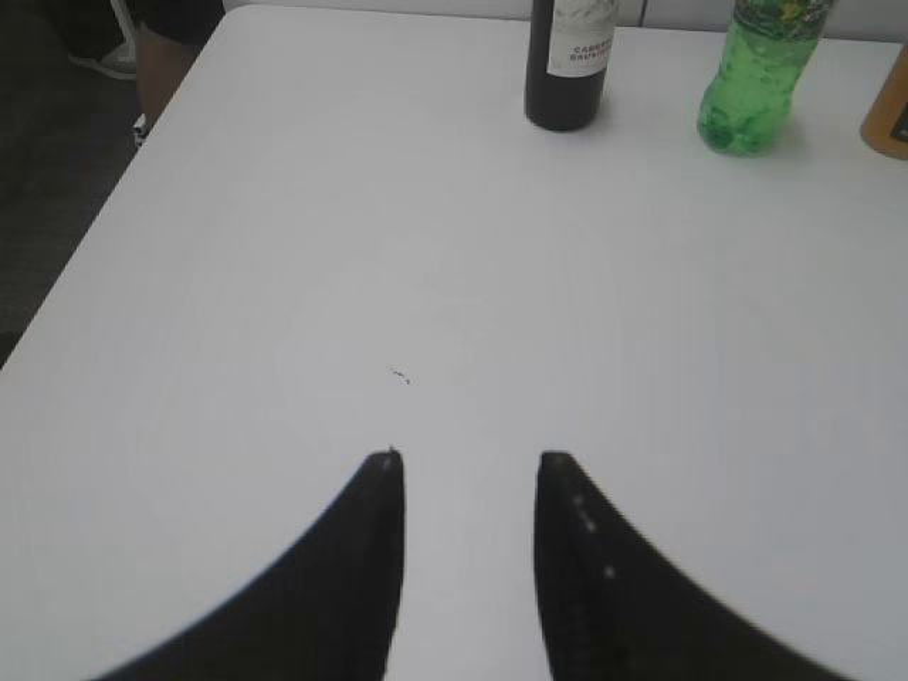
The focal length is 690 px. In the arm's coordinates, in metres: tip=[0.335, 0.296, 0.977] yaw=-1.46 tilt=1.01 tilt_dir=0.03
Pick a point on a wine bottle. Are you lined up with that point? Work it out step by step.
Wine bottle: pixel (571, 64)
Spot straight below the gripper: below the image
Error right in the image ≈ 0.090 m
Error up in the image ≈ 0.375 m
Image right, in the arm's axes = (cos(yaw), sin(yaw)) = (cos(-1.46), sin(-1.46)) = (0.111, -0.994)
Image up, in the arm's axes = (-sin(yaw), cos(yaw)) = (0.994, 0.111)
Move = error right × image right + error up × image up = 0.090 × (0.111, -0.994) + 0.375 × (0.994, 0.111) = (0.383, -0.048) m
Target = tip + move = (0.335, 0.296) + (0.383, -0.048) = (0.718, 0.248) m
Distance to move = √(0.383² + (-0.048)²) = 0.386 m
Lined up (within 0.02 m)? 0.386 ≥ 0.02, so no
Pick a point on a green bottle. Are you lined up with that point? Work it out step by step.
Green bottle: pixel (755, 78)
Spot straight below the gripper: below the image
Error right in the image ≈ 0.208 m
Error up in the image ≈ 0.357 m
Image right, in the arm's axes = (cos(yaw), sin(yaw)) = (cos(-1.46), sin(-1.46)) = (0.111, -0.994)
Image up, in the arm's axes = (-sin(yaw), cos(yaw)) = (0.994, 0.111)
Move = error right × image right + error up × image up = 0.208 × (0.111, -0.994) + 0.357 × (0.994, 0.111) = (0.378, -0.167) m
Target = tip + move = (0.335, 0.296) + (0.378, -0.167) = (0.713, 0.129) m
Distance to move = √(0.378² + (-0.167)²) = 0.413 m
Lined up (within 0.02 m)? 0.413 ≥ 0.02, so no
